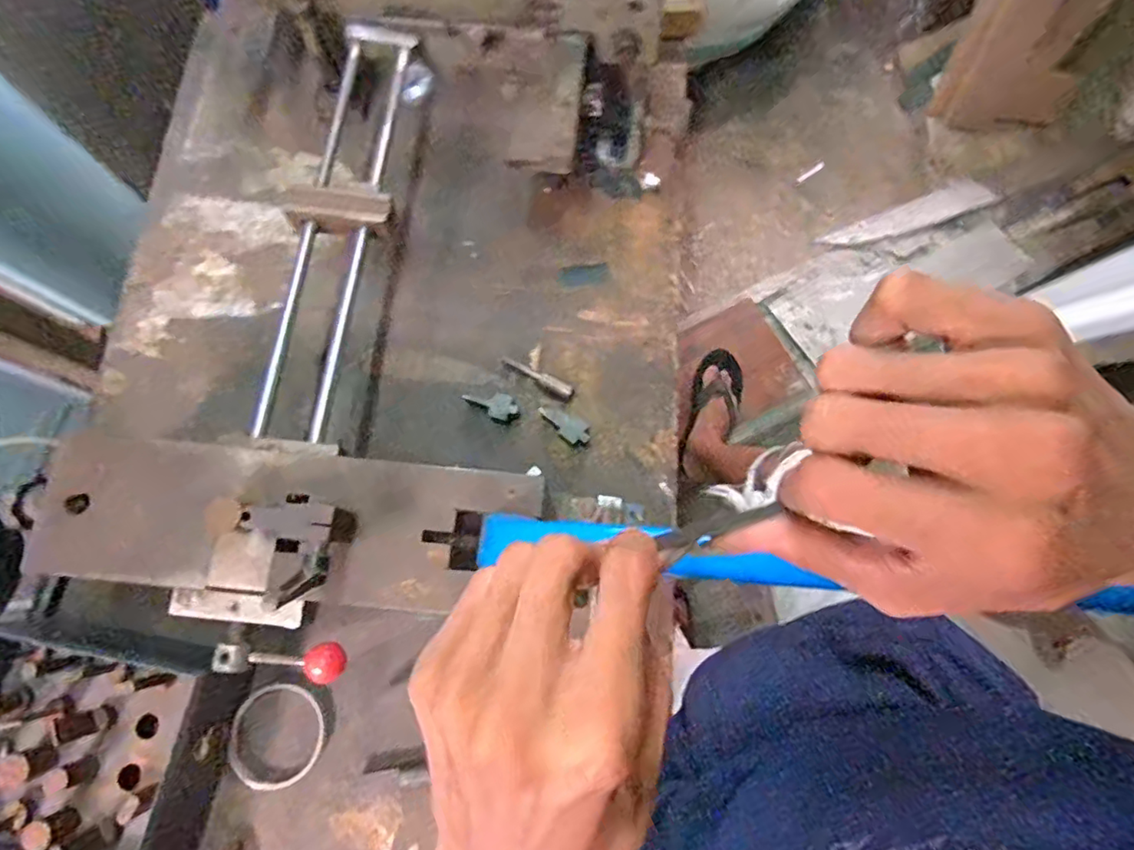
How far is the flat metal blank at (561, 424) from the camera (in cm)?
58.4
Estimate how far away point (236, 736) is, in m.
0.518
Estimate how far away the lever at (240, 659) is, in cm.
43.8
